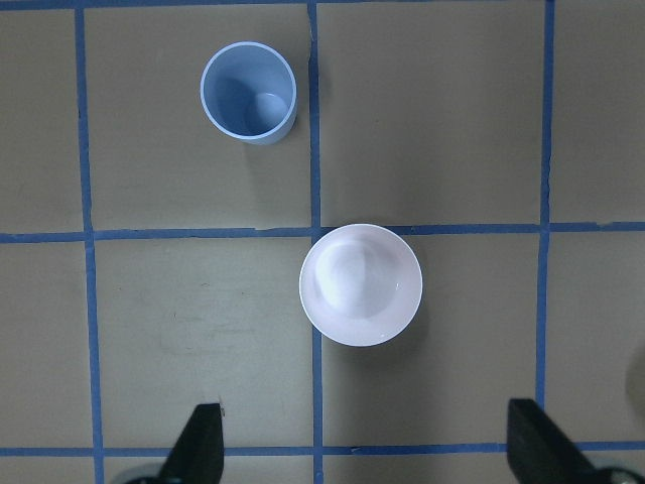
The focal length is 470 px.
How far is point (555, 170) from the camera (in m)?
0.488
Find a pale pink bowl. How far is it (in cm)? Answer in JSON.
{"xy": [360, 285], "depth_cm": 49.6}
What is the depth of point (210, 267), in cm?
49.8
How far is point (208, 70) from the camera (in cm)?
38.6
